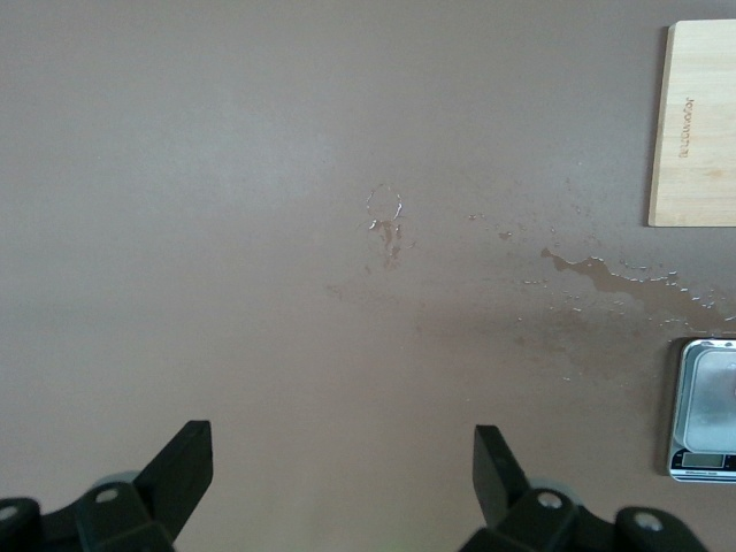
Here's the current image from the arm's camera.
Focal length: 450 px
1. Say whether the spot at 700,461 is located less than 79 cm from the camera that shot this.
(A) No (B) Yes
B
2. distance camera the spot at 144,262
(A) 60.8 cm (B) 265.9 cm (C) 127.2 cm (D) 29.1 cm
A
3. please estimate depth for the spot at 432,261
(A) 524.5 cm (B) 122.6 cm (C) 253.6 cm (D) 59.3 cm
D
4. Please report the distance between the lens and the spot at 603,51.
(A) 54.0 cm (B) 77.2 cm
A
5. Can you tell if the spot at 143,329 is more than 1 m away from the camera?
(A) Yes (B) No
B
